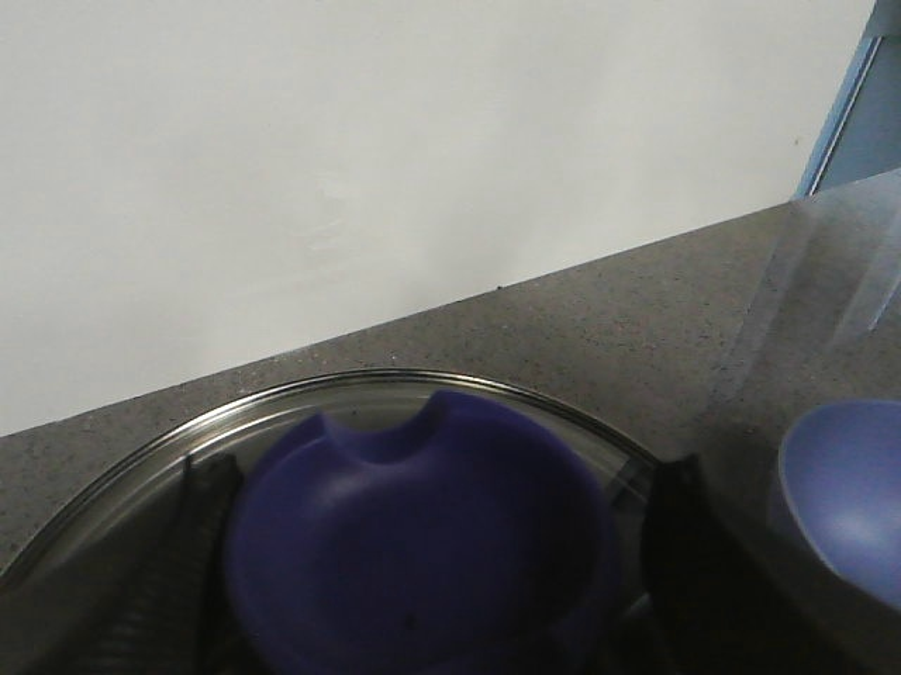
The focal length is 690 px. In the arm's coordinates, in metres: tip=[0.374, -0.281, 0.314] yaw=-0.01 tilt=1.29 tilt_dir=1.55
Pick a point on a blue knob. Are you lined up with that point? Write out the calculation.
Blue knob: pixel (424, 550)
Where the gripper would land if lowered vertically: (448, 506)
Error right in the picture ≈ -0.004 m
Error up in the picture ≈ -0.011 m
Picture right, in the arm's axes = (cos(yaw), sin(yaw)) = (cos(-0.01), sin(-0.01)) = (1.000, -0.010)
Picture up, in the arm's axes = (-sin(yaw), cos(yaw)) = (0.010, 1.000)
Move = error right × picture right + error up × picture up = -0.004 × (1.000, -0.010) + (-0.011) × (0.010, 1.000) = (-0.004, -0.011) m
Goal = tip + move = (0.374, -0.281) + (-0.004, -0.011) = (0.370, -0.292) m
Length of the move = √((-0.004)² + (-0.011)²) = 0.012 m
Lined up (within 0.02 m)? 0.012 < 0.02, so yes
